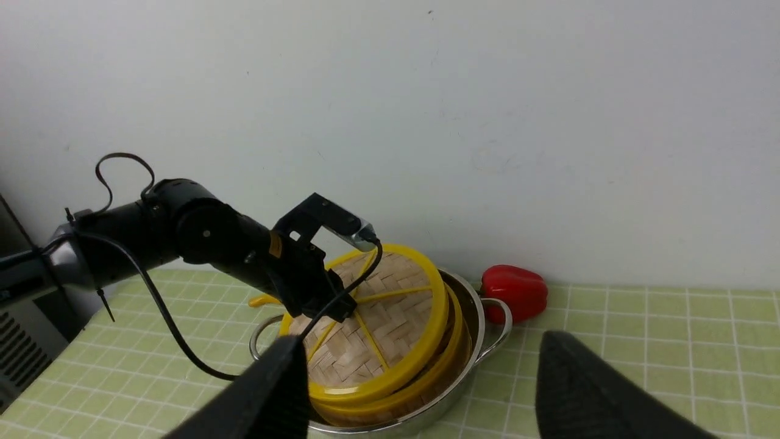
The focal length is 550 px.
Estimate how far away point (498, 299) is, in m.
0.716
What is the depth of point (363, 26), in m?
0.622
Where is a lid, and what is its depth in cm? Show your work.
Pixel: (369, 352)
Edge pixels: (322, 401), (436, 268)
Apparent span = √((436 - 322)² + (401 - 268)²) = 175 px
True span ≈ 21.0 cm
Distance from the camera = focal length · true span / apparent span = 550 · 21.0 / 175 = 66.0 cm
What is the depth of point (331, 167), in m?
0.781
